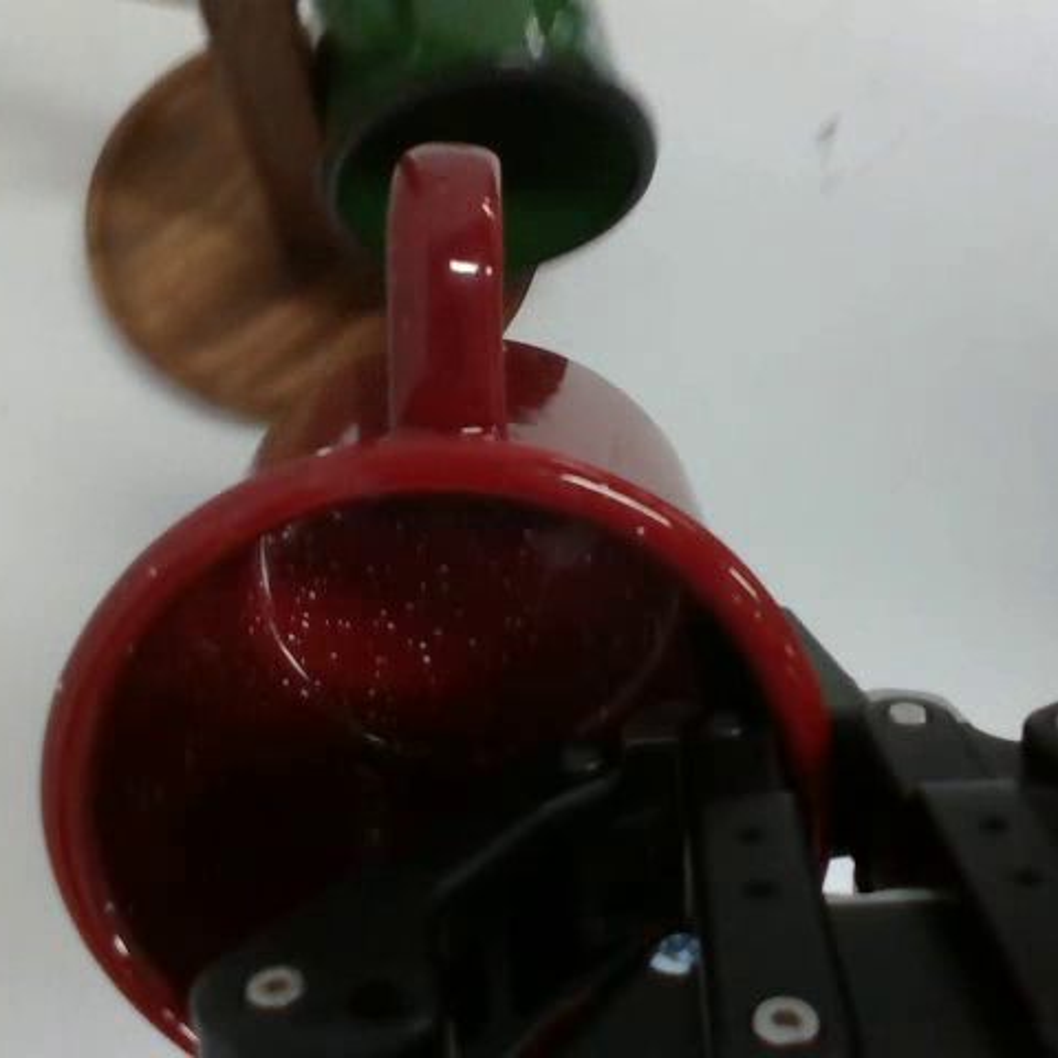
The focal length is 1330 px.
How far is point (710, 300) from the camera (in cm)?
45.8
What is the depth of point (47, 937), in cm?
39.4
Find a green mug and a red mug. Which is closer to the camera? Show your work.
Green mug: at (474, 111), depth ~ 35.2 cm
Red mug: at (428, 664), depth ~ 22.4 cm
Depths: 22.4 < 35.2
Closer to the camera: red mug
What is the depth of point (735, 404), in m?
0.452
